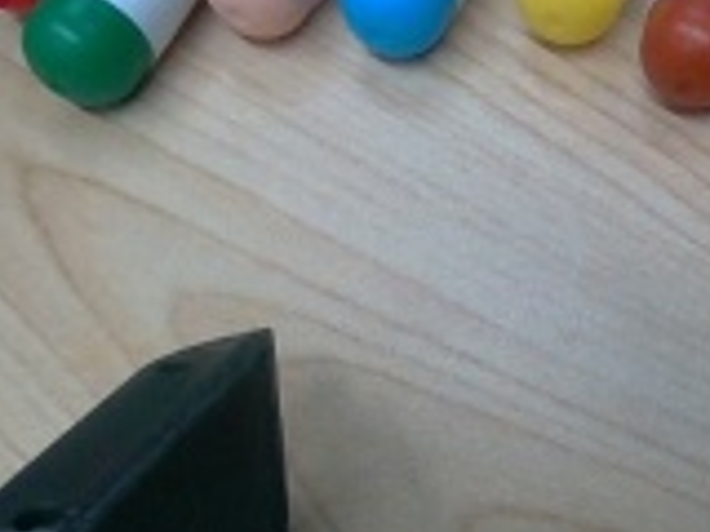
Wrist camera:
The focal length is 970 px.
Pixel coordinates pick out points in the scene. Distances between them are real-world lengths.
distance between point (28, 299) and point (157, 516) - 0.063 meters
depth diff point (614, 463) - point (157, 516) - 0.030 meters
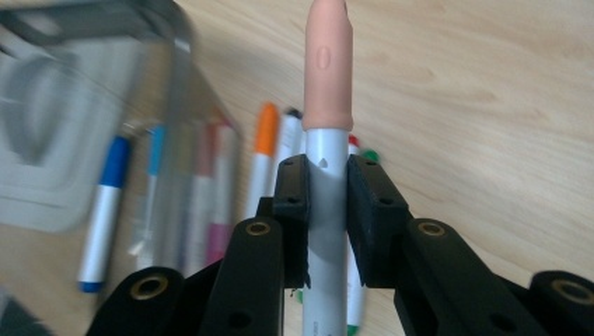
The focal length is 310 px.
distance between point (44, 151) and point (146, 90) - 0.119 meters
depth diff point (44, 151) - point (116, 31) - 0.117 meters
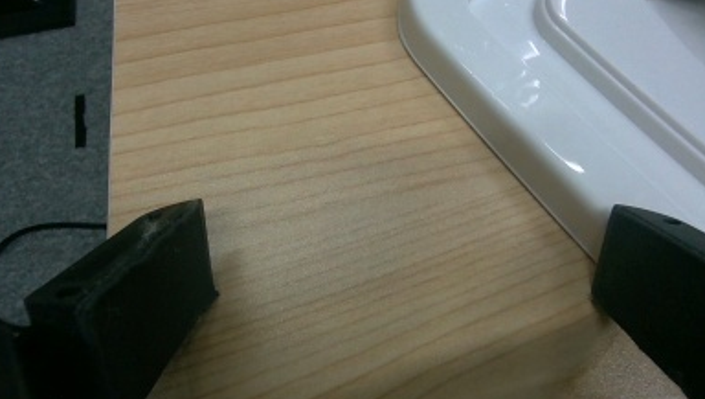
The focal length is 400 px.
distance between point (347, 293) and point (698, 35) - 0.138 meters
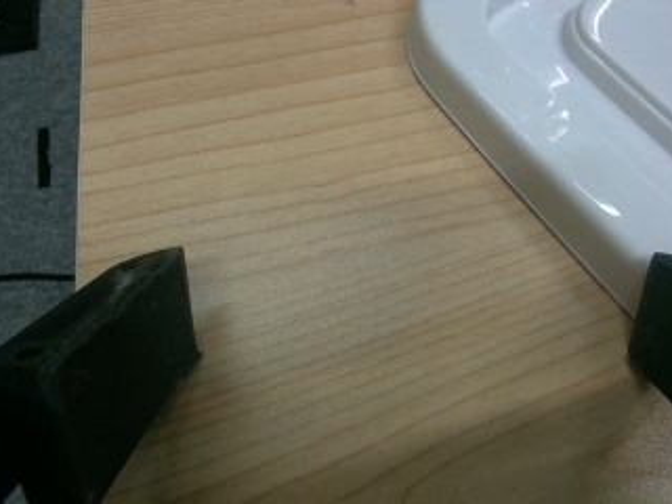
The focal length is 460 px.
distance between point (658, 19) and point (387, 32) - 0.079 meters
